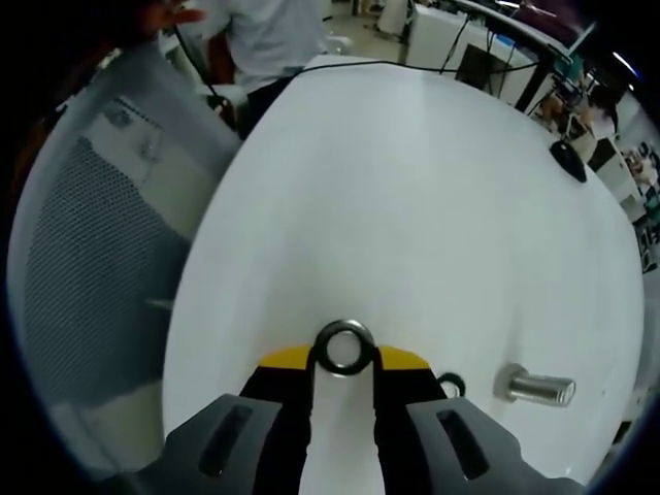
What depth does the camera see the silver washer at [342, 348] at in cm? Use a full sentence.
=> Looking through the camera, the silver washer at [342, 348] is about 12.4 cm away.
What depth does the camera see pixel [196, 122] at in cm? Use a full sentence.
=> Looking through the camera, pixel [196, 122] is about 14.1 cm away.
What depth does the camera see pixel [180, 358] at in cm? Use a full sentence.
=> Looking through the camera, pixel [180, 358] is about 11.9 cm away.
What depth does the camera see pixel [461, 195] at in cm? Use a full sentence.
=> Looking through the camera, pixel [461, 195] is about 15.8 cm away.
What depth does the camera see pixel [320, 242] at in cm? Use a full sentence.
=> Looking through the camera, pixel [320, 242] is about 14.6 cm away.
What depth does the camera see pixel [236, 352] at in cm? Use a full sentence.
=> Looking through the camera, pixel [236, 352] is about 12.3 cm away.
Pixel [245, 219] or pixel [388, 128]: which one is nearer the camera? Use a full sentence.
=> Of pixel [245, 219] and pixel [388, 128], the one in front from the camera's view is pixel [245, 219].
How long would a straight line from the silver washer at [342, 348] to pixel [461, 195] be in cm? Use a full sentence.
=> The vector from the silver washer at [342, 348] to pixel [461, 195] has a length of 14.9 cm.
